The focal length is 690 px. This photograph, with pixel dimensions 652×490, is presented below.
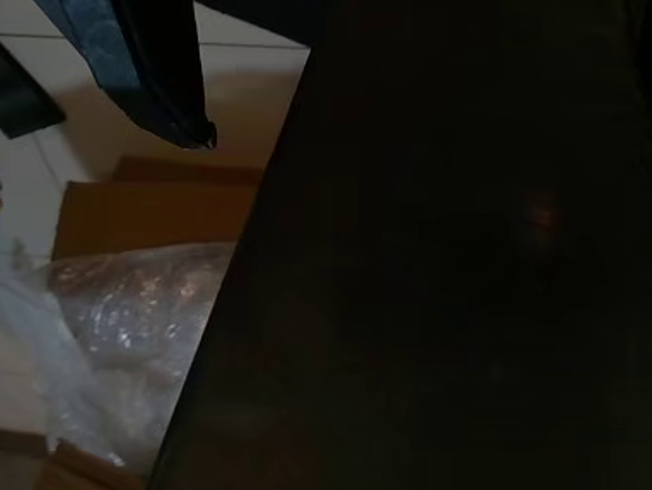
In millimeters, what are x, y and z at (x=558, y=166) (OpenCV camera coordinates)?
(32, -11, 94)

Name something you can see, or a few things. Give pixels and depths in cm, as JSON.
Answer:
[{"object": "fridge", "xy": [461, 274], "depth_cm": 8.6}]

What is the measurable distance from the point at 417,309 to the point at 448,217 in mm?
14

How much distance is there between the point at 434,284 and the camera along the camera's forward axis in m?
0.09

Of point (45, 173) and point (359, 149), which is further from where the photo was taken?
point (45, 173)

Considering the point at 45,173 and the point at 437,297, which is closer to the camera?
the point at 437,297

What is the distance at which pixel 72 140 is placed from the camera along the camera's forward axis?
0.88 metres

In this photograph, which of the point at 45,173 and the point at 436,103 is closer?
the point at 436,103

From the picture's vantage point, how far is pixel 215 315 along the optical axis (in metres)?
0.09

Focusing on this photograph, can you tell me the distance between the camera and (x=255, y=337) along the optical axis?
9.0 cm

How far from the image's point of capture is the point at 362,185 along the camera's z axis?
0.10 m

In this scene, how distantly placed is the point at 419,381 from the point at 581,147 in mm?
42

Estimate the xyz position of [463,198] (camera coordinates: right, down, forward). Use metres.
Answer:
(0.019, -0.006, 0.093)

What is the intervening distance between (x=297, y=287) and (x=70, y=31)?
0.04m

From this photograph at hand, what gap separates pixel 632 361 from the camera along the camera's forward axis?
0.08 metres

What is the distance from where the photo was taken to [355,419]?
0.08 meters

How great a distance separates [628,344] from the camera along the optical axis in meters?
0.08
